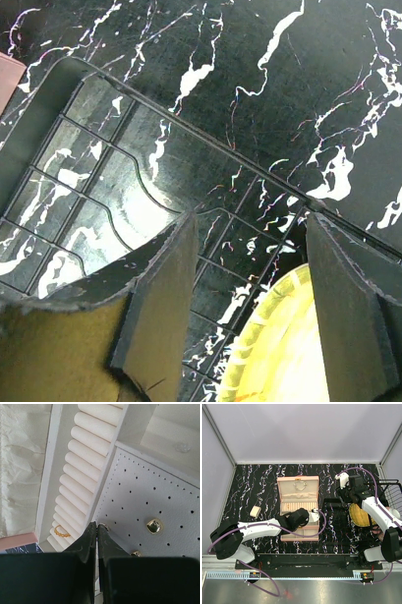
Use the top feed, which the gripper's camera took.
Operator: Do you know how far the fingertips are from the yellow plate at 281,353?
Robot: approx 14.7 centimetres
